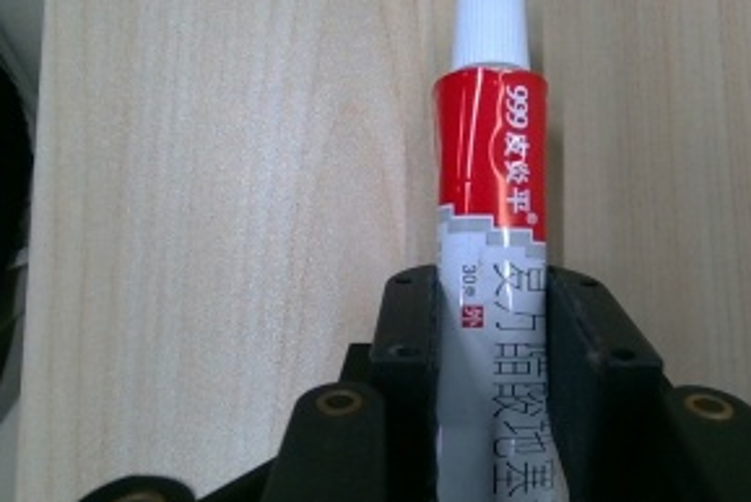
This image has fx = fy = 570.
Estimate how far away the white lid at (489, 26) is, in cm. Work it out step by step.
Real size ≈ 1.1 cm
Edges: (456, 26), (526, 26)
Size in the image = 526 − 456 = 70 px
Distance from the camera = focal length × real size ÷ size in the image = 570 × 1.1 ÷ 70 = 9.0 cm
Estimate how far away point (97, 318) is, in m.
0.12
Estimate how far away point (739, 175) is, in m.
0.12
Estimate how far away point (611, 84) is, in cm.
12.2
